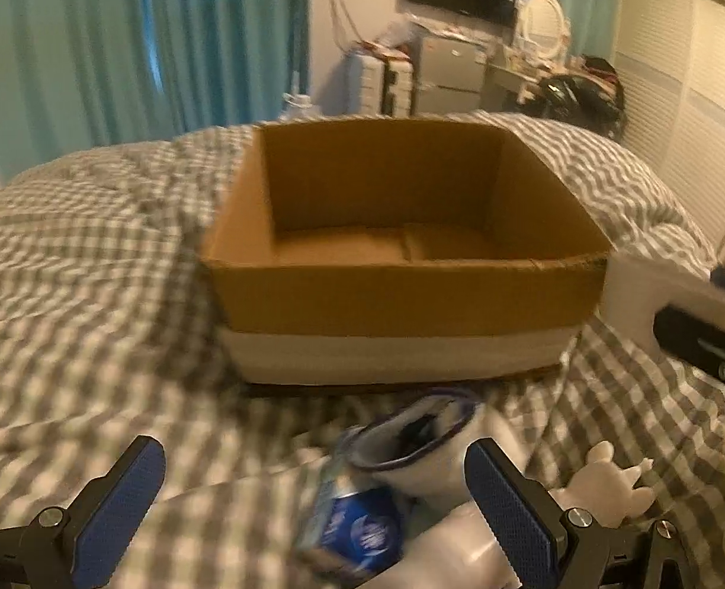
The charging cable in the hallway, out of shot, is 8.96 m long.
1. I need to know: is the blue packet @ (363, 534) nearer the camera than the grey-and-white checkered quilt @ (50, 316) is? True or false?
True.
2. Is distance camera to the surface at (358, 388) smaller than 0.5 m? True or false?
True.
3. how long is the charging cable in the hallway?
The charging cable in the hallway is 8.96 m long.
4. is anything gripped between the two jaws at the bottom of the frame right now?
It doesn't look like it's gripping anything; the jaws are wide apart, with some items lying in view between and behind them.
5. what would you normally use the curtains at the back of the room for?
They're normally used to cover a window, blocking light and giving privacy.
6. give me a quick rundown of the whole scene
An open cardboard box sits on a checkered bedspread, with a few small items in front of it, including a blue-and-white packet and a white toy-like figure. Gripper jaws show at the bottom, and another dark gripper part pokes in from the right. Behind the bed are teal curtains, a small grey fridge-like cabinet and a table with a round mirror.
7. Which is the more faraway one, the surface at (50, 425) or the surface at (58, 268)?
The surface at (58, 268).
8. Estimate depth: the open brown cardboard box @ (404, 292).
0.173 m.
